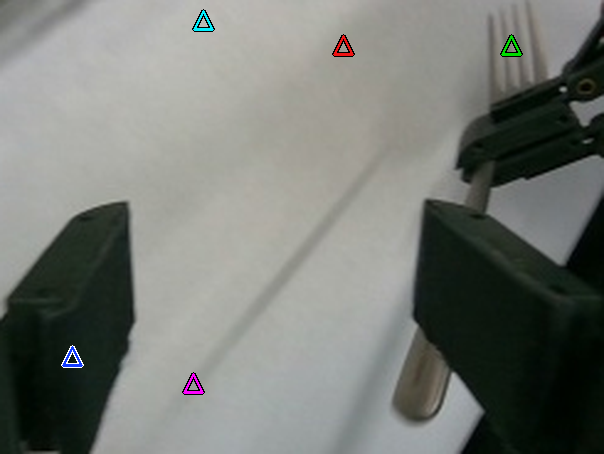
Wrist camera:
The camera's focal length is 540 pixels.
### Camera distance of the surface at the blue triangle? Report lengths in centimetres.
6.4 centimetres.

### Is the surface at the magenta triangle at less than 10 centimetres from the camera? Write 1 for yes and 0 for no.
0

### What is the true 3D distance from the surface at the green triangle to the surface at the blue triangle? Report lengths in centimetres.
Approximately 28.9 centimetres.

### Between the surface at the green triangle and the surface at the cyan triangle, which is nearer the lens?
The surface at the cyan triangle is closest.

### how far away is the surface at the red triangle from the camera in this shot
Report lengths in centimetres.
I'd estimate 25.2 centimetres.

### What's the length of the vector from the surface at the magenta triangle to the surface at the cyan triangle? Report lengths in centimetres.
Just about 15.2 centimetres.

